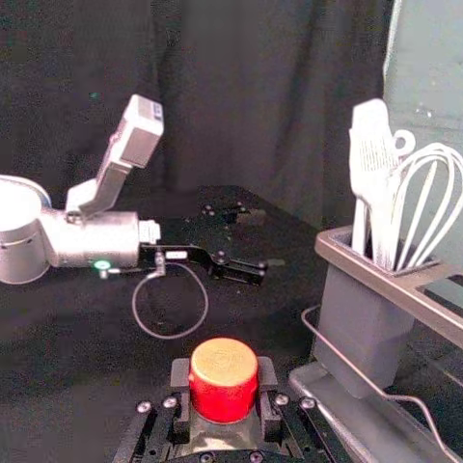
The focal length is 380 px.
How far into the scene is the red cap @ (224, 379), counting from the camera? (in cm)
13.1 centimetres.

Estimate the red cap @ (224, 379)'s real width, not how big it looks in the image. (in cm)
2.5 centimetres.

